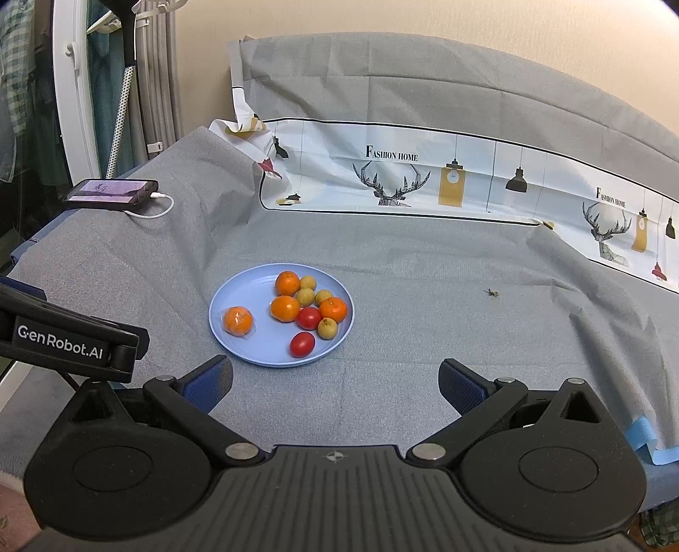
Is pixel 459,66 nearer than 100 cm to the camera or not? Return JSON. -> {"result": true}
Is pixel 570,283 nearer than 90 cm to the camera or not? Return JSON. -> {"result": true}
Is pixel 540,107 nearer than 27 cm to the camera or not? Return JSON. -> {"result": false}
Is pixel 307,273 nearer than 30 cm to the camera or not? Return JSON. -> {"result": false}
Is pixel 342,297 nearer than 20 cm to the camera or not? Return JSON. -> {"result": false}
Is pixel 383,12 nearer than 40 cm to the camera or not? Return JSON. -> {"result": false}
